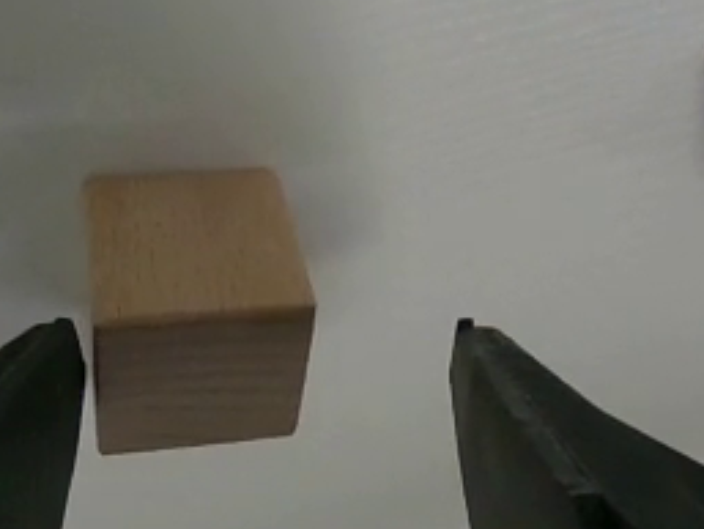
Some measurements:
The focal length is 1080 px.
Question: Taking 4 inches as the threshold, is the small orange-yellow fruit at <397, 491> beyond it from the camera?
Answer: Not found.

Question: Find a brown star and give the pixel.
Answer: Not visible.

Question: I want to know how far the pale tan cube at <204, 305> is from the camera. Answer in inches.
Answer: 5.3

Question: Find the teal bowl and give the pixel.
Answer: Teal bowl not found.

